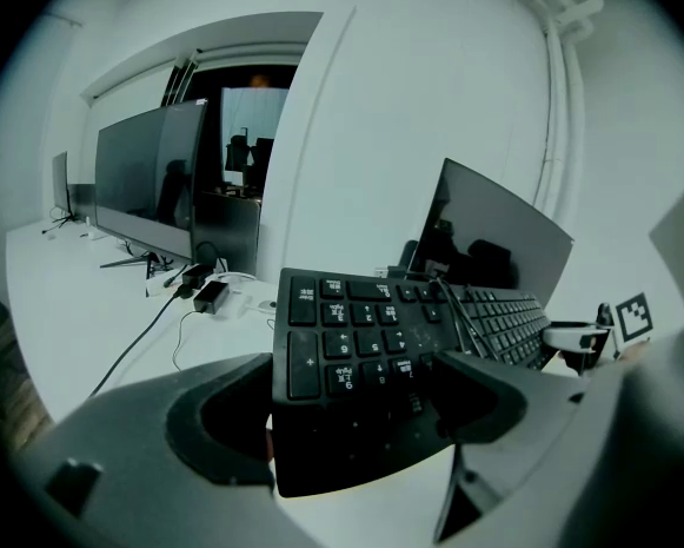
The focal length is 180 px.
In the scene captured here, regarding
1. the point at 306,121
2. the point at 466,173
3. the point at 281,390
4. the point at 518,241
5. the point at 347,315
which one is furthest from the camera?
the point at 306,121

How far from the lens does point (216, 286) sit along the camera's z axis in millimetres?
376

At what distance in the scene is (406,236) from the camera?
582 millimetres

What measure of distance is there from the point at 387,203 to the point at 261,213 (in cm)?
41.8

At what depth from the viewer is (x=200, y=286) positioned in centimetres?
40.1

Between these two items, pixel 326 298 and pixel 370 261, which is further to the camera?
pixel 370 261

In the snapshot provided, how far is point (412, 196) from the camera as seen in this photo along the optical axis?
53.3 centimetres

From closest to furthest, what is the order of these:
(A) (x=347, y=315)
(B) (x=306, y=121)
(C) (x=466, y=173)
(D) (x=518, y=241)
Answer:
(A) (x=347, y=315), (C) (x=466, y=173), (D) (x=518, y=241), (B) (x=306, y=121)

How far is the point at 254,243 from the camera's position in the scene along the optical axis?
0.514 meters

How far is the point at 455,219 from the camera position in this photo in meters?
0.358

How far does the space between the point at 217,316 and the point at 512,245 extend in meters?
0.795

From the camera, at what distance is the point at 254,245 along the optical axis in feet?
1.699

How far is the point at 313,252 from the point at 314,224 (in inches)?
3.87

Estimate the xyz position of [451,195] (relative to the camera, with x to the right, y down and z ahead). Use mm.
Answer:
(246, -178, 336)

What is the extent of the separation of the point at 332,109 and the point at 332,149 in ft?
0.451

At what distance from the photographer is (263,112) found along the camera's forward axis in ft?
7.804

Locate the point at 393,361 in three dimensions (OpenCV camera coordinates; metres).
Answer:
(0.030, 0.051, 0.096)

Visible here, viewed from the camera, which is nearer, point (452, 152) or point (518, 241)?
point (518, 241)

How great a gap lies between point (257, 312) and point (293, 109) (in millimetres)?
616

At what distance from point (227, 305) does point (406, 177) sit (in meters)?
0.636

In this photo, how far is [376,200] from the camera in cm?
54.3

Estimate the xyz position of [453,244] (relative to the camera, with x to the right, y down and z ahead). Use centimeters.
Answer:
(27.2, -7.0, 38.1)
